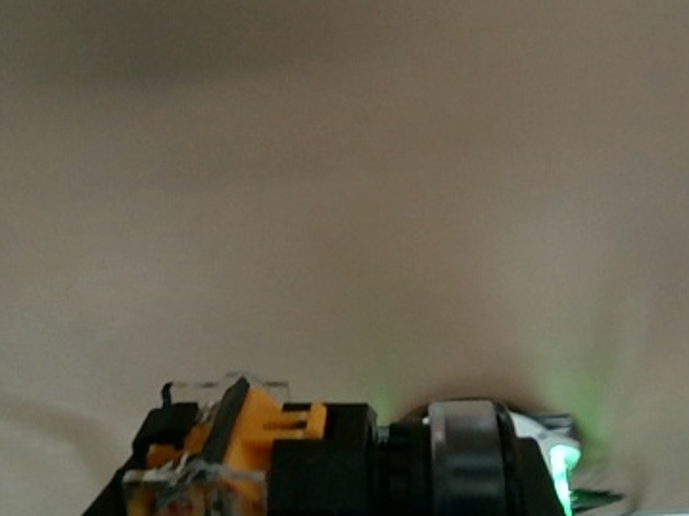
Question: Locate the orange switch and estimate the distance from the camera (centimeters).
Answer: (229, 511), 12.6 cm

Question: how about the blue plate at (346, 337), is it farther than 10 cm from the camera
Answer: No blue plate visible

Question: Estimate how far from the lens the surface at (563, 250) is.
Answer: 49.0 cm

